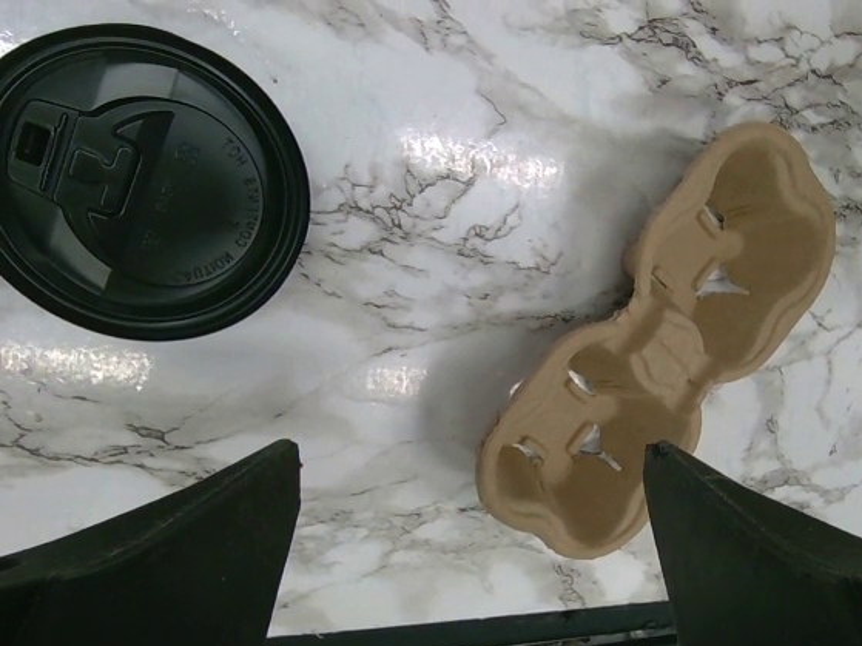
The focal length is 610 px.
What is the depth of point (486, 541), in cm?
31.8
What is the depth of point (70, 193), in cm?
17.9
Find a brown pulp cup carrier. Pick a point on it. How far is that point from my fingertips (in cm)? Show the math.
Where the fingertips would meet: pixel (471, 453), depth ≈ 14.9 cm
Brown pulp cup carrier: pixel (625, 381), depth ≈ 28.4 cm
Forward = object depth - fingertip depth = 28.4 - 14.9 = 13.5 cm
Right of the fingertips ≈ 6.6 cm
Down from the fingertips ≈ -1.7 cm
Straight-line distance = √(forward² + right² + down²) = √(13.5² + 6.6² + (-1.7)²) = 15.1 cm
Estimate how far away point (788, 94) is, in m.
0.312
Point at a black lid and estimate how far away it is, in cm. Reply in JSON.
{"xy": [156, 181], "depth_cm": 18.9}
